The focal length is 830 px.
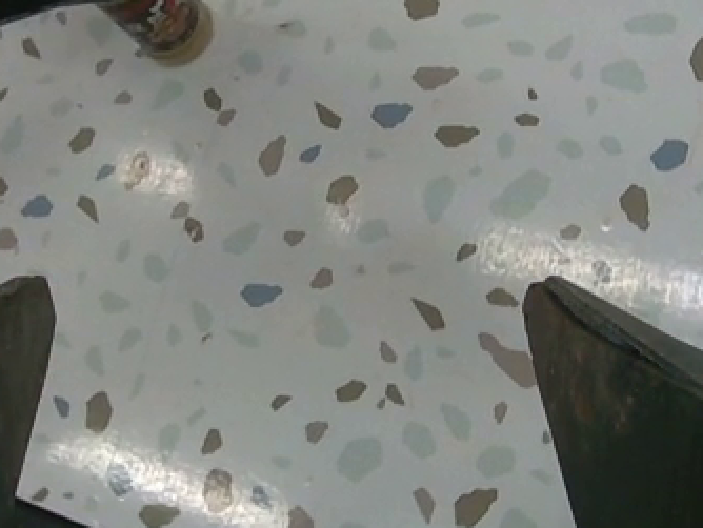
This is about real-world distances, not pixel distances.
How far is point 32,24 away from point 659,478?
0.437m

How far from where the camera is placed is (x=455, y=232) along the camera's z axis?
366 millimetres

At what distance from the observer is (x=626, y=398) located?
4.31 inches

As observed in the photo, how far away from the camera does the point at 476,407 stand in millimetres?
351

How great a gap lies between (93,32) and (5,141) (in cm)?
7.7

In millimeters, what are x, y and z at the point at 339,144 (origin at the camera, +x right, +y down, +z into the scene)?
(-6, -57, 387)

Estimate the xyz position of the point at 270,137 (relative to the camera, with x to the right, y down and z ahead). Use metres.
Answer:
(-0.040, -0.061, 0.397)

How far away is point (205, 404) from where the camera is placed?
38.0cm

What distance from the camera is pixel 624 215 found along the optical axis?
351mm

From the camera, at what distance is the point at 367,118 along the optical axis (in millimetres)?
386

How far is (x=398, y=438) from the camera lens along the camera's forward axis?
356mm

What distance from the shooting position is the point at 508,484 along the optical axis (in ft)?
1.125

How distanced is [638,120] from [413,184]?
0.099 m

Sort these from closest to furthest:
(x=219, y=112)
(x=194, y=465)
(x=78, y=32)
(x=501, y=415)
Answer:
(x=501, y=415) < (x=194, y=465) < (x=219, y=112) < (x=78, y=32)

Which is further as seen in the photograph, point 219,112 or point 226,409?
point 219,112

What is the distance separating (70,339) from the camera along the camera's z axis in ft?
1.321

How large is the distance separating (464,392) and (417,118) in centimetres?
12.4

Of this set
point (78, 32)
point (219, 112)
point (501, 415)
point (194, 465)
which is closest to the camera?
point (501, 415)

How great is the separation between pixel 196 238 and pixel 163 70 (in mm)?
94

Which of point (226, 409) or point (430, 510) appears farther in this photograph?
point (226, 409)

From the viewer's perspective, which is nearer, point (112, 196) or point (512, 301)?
point (512, 301)

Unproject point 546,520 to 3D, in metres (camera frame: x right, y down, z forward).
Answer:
(0.075, 0.100, 0.337)

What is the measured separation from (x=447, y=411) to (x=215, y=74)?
0.652 ft
